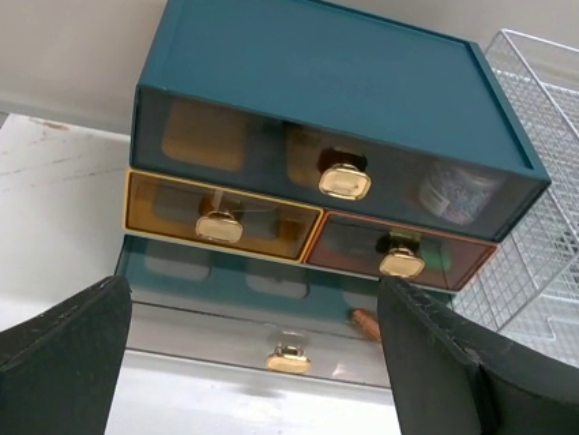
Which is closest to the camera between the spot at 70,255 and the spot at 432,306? The spot at 432,306.
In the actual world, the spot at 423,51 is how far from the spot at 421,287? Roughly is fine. Approximately 0.23 m.
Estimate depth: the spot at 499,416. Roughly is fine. Approximately 0.07 m.
